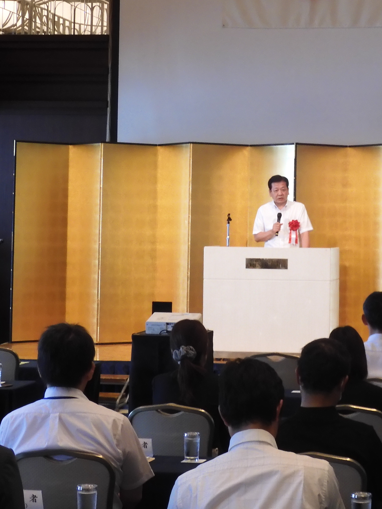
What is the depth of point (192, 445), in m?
6.476
